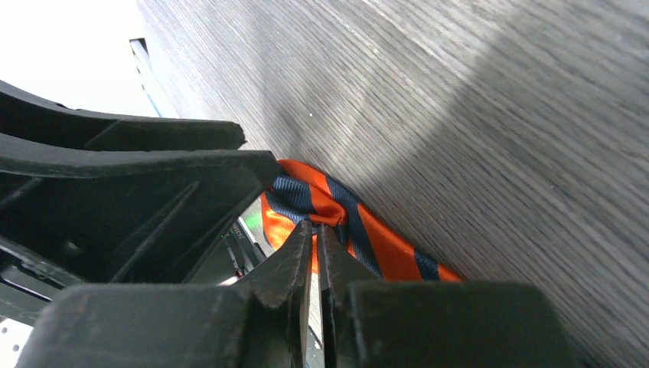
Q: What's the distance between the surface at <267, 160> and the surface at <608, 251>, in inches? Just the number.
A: 4.6
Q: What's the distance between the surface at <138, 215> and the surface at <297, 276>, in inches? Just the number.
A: 2.8
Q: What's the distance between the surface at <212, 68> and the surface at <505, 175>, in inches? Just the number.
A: 7.8
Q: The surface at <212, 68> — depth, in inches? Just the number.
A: 8.7
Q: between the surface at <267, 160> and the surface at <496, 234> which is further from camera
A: surface at <267, 160>
